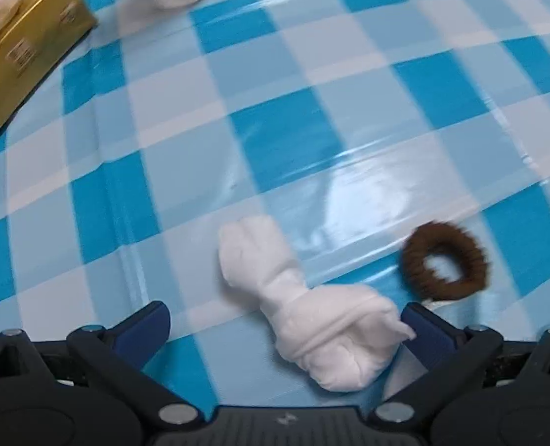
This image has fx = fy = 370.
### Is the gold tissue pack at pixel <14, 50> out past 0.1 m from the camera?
Yes.

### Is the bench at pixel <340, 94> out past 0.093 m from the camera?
Yes.

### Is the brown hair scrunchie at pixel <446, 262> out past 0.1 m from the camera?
Yes.

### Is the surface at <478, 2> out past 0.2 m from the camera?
Yes.

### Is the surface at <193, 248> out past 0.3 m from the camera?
No.

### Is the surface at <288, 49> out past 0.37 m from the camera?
No.

